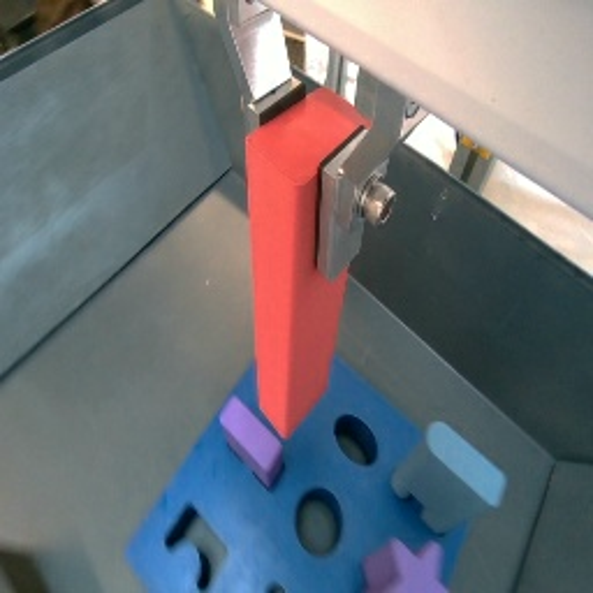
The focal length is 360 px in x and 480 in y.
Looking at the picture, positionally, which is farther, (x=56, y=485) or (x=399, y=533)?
(x=56, y=485)

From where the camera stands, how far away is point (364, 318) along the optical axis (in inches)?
18.15

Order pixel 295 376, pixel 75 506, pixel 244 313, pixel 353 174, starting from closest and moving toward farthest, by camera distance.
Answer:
pixel 353 174 < pixel 295 376 < pixel 75 506 < pixel 244 313

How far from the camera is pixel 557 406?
0.367m

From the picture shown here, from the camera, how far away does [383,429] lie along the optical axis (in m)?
0.353

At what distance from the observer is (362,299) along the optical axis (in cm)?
47.3

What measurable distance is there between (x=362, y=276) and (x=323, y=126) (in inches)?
14.28

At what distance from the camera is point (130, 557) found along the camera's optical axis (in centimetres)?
30.4

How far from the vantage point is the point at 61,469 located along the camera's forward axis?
37.9 cm

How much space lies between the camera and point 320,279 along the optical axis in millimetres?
159

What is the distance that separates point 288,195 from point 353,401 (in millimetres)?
275

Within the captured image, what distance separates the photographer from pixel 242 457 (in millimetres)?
328

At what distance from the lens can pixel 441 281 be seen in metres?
0.406

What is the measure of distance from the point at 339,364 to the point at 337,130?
27.6 centimetres

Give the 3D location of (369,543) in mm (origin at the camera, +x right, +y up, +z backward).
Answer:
(69, -161, -312)

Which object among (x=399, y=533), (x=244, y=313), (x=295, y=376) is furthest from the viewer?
(x=244, y=313)

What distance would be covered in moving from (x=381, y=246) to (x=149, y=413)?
0.308m

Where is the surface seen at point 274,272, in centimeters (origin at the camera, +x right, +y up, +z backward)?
(-0.6, 0.7, -14.9)

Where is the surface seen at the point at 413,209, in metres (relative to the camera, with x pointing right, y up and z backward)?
(0.136, 0.072, -0.398)

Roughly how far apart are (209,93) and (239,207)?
138mm

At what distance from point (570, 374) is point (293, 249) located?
0.353 meters

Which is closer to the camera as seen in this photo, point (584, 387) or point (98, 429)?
point (584, 387)

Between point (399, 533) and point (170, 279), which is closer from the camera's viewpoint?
point (399, 533)
